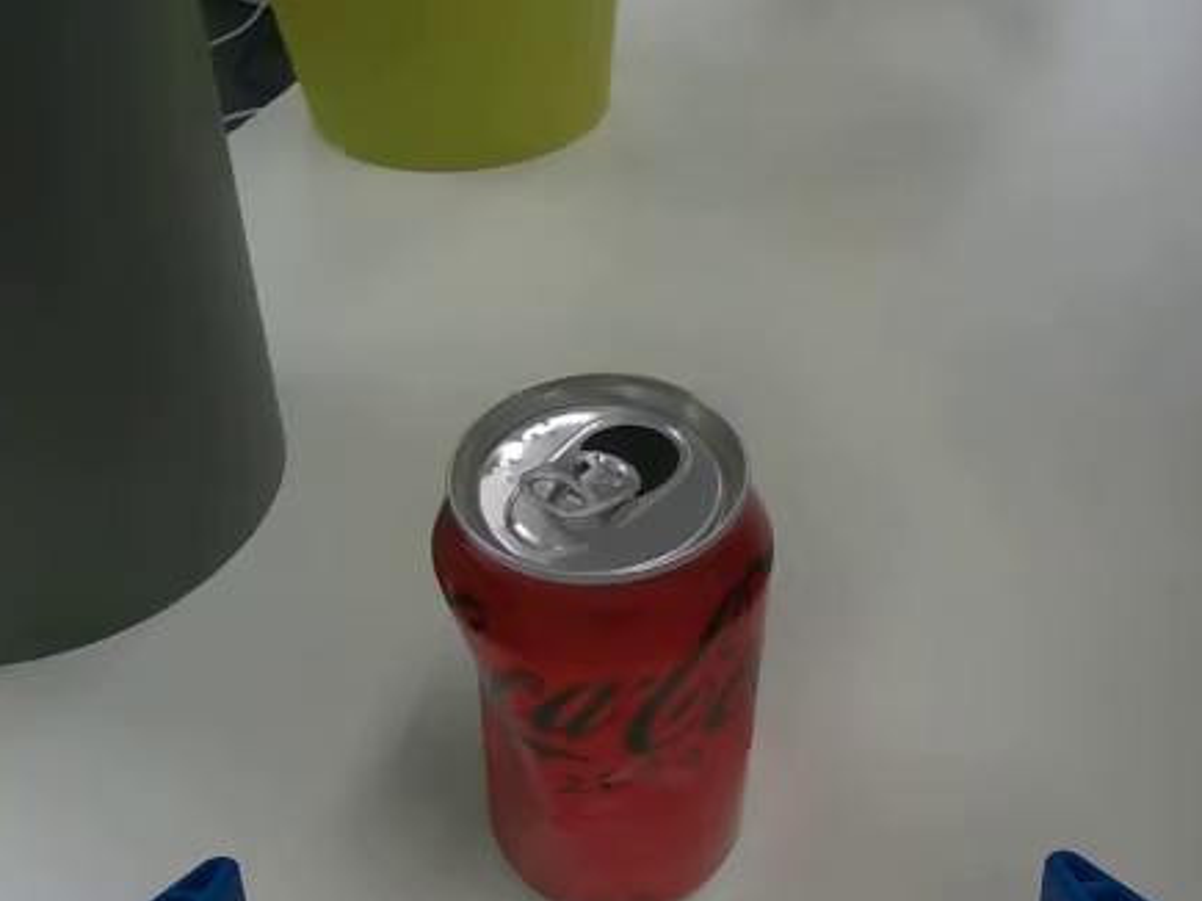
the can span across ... 0.06 m
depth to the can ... 0.19 m
